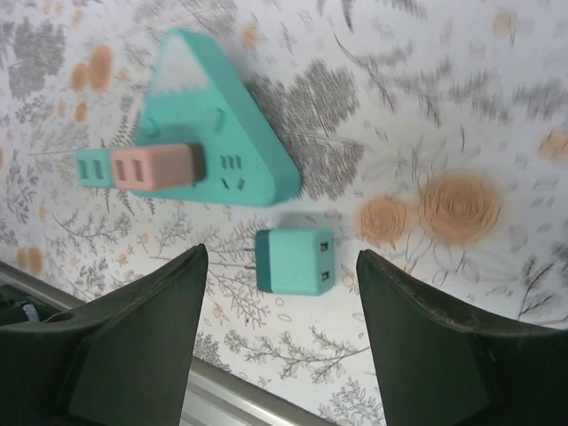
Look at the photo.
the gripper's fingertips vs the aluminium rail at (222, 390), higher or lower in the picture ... Higher
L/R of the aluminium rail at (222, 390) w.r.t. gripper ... Left
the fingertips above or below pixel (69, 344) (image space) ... Above
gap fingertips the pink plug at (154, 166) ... 10 cm
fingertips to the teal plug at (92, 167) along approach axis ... 9 cm
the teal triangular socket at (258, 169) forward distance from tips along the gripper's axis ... 8 cm
